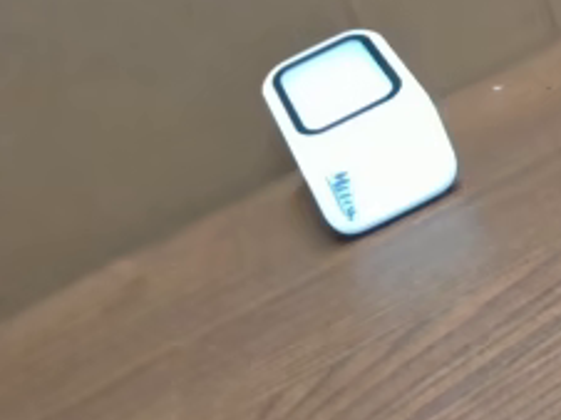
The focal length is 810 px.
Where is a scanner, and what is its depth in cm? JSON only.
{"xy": [361, 132], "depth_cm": 48.5}
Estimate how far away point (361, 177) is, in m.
0.488
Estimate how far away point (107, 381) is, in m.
0.487
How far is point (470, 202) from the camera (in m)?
0.487
